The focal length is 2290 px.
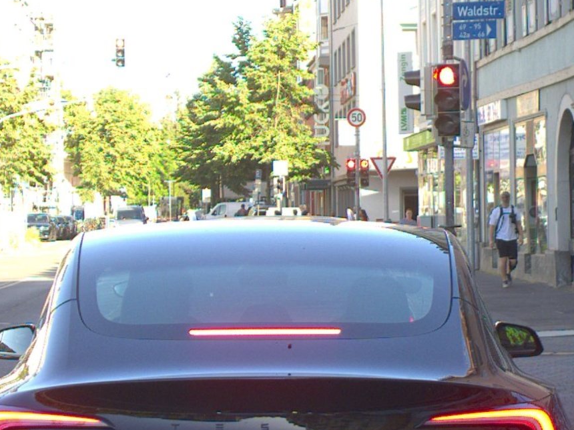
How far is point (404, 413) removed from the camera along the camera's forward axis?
583 cm

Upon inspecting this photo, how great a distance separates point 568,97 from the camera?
4407 cm

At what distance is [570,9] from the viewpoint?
42671mm

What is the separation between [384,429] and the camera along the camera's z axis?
5.67m

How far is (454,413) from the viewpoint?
19.1 feet

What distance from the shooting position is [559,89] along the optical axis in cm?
4493

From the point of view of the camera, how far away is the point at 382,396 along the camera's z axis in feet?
18.9
